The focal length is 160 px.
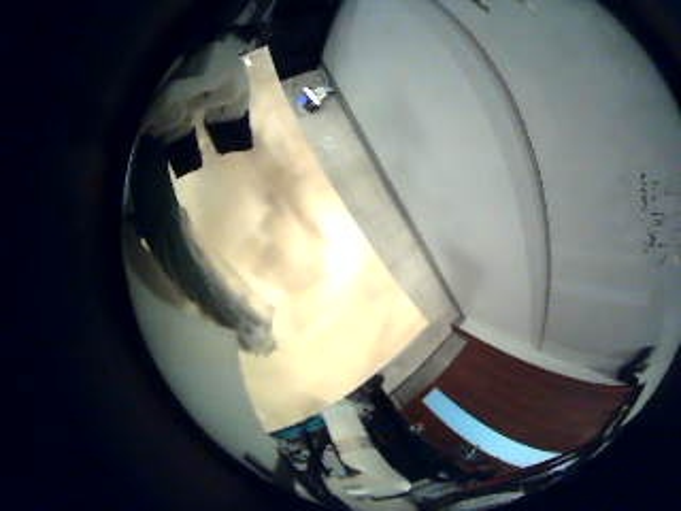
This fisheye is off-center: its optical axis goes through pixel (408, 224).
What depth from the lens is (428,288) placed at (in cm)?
119.9

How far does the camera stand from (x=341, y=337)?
9.38 inches

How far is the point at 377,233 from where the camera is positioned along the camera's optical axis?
102.0 centimetres

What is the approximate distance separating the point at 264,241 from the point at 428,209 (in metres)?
0.73

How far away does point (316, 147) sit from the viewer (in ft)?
2.65

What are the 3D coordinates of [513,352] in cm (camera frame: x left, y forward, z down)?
(-80.2, 85.7, 97.3)

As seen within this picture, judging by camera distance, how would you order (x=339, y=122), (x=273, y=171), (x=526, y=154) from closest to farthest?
(x=273, y=171), (x=526, y=154), (x=339, y=122)

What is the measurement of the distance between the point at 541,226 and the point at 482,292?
64.6 cm

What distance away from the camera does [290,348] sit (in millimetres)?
186

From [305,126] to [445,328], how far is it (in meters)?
1.94

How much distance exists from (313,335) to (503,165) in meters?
0.63

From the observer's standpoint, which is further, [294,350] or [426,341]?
[426,341]

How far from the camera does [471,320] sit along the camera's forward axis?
4.266ft

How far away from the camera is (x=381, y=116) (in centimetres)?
66.0

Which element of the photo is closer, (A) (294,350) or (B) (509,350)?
(A) (294,350)

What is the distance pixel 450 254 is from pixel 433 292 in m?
0.47

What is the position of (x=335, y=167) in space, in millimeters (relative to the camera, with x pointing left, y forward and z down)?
(440, 866, -345)

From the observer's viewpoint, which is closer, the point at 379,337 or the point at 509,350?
the point at 379,337

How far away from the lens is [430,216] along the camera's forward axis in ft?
2.80

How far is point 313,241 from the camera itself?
22.2cm

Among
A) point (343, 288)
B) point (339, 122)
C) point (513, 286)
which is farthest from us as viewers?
point (339, 122)

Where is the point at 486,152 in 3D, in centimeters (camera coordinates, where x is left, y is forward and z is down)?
(-24.3, 44.5, -23.0)

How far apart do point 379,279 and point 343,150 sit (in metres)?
0.90
